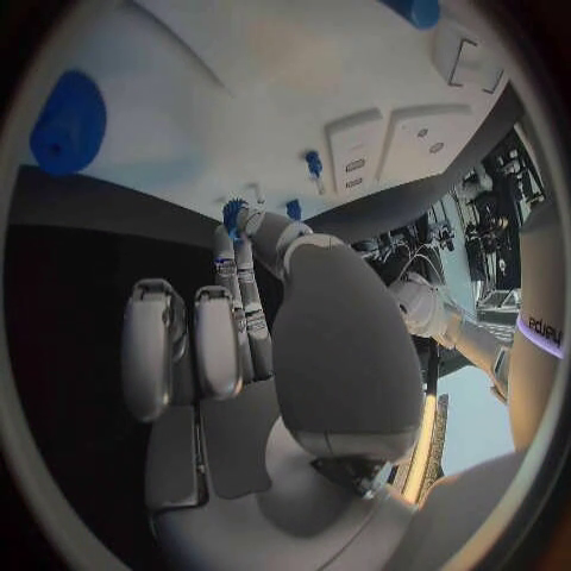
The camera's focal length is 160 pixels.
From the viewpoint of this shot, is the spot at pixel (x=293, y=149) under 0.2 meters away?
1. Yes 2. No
1
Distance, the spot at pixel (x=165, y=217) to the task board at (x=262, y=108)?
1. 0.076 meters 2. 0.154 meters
2
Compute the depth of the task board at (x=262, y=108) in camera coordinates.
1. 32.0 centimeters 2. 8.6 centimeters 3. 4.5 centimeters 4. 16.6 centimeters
2
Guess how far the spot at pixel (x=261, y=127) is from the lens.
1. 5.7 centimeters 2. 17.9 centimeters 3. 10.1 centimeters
3
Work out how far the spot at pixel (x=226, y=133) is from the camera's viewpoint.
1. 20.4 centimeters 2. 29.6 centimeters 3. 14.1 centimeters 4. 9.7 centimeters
4
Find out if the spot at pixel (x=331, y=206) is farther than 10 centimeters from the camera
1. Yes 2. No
1
